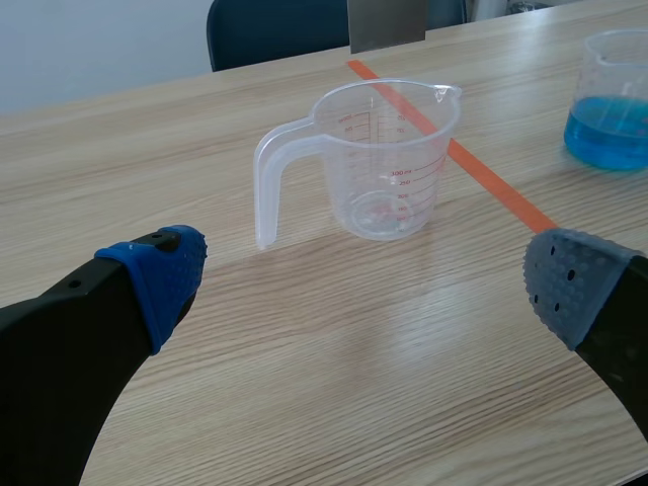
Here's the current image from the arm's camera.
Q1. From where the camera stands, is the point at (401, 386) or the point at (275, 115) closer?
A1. The point at (401, 386)

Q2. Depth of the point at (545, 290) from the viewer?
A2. About 101 mm

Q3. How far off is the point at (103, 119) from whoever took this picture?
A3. About 484 mm

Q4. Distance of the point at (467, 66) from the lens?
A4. About 515 mm

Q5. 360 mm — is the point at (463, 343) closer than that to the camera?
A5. Yes

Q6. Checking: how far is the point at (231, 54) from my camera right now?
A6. About 651 mm

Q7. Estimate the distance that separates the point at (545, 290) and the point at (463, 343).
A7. About 134 mm

